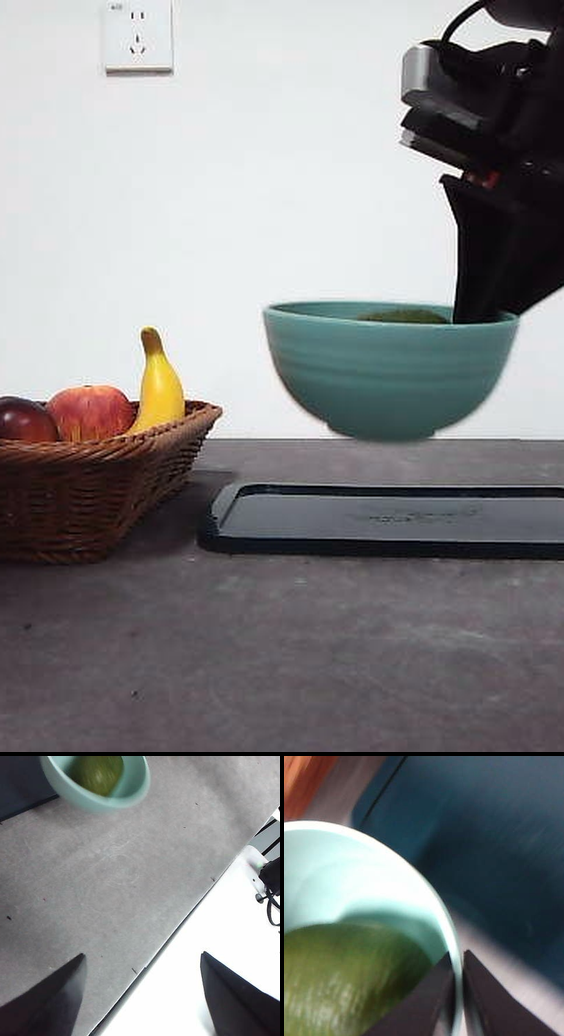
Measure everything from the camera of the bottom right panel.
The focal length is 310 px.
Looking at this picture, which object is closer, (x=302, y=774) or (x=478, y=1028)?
(x=478, y=1028)

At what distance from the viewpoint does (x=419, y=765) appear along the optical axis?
0.249 m

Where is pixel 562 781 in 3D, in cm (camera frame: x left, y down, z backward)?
(-10.2, -8.4, -21.8)

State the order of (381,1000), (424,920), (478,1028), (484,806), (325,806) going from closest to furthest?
(478,1028) → (381,1000) → (424,920) → (484,806) → (325,806)

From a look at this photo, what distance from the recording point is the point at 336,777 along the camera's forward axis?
0.883 feet

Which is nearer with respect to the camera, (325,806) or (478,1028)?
(478,1028)

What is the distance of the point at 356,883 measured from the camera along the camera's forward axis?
0.160 m

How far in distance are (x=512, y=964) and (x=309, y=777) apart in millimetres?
206

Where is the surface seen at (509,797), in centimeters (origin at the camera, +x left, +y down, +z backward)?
(-6.4, -7.5, -22.8)

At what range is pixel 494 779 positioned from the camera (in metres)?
0.232

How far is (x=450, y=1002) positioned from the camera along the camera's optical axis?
10.3cm

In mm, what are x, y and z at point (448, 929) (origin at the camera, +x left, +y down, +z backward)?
(-9, 12, -108)

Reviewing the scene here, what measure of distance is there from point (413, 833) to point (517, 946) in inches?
4.64

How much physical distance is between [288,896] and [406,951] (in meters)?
0.072

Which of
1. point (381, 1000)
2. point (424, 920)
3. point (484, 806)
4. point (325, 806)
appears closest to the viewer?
point (381, 1000)

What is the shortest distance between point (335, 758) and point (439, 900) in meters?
0.210

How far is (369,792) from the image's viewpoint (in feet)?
0.844

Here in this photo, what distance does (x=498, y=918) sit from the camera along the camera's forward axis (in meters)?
0.224

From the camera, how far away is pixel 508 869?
0.737 ft

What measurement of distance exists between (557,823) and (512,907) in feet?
0.229

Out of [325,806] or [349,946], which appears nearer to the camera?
[349,946]

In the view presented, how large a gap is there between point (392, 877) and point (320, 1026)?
0.067 meters

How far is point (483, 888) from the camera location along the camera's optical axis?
0.750 feet
